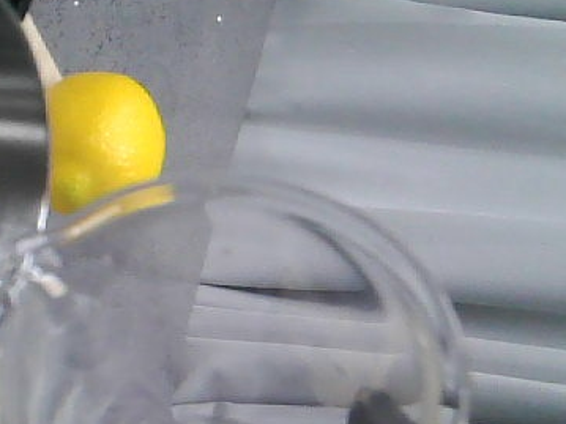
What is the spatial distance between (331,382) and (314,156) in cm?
67.6

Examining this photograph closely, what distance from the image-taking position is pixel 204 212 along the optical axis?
10.5 centimetres

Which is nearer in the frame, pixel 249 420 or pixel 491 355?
pixel 249 420

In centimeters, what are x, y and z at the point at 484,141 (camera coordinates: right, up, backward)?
(19.9, 7.0, -79.0)

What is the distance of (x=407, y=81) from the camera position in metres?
0.796

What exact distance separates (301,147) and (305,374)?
2.237ft

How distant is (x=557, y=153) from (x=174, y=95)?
0.395m

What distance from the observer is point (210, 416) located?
125 mm

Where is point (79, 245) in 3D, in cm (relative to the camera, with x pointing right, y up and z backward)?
(-2.5, -0.4, -9.5)

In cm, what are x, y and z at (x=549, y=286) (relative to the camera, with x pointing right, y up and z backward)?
(22.4, -6.3, -67.6)

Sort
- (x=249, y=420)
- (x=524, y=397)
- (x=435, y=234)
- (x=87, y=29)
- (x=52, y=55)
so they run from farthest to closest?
1. (x=435, y=234)
2. (x=524, y=397)
3. (x=87, y=29)
4. (x=52, y=55)
5. (x=249, y=420)

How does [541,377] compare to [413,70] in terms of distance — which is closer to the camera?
[541,377]

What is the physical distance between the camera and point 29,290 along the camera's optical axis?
89 mm

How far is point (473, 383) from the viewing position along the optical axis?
622mm

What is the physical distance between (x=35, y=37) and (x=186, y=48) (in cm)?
25.8

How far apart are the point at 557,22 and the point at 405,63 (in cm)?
14.7

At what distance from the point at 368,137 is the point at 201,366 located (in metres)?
0.696

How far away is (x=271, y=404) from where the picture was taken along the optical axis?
125 mm

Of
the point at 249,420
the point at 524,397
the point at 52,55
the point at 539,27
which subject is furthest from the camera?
the point at 539,27

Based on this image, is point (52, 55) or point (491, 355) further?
point (491, 355)

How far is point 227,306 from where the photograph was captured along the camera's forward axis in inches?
4.91

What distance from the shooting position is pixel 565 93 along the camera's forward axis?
766mm

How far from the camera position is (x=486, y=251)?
68.7 cm
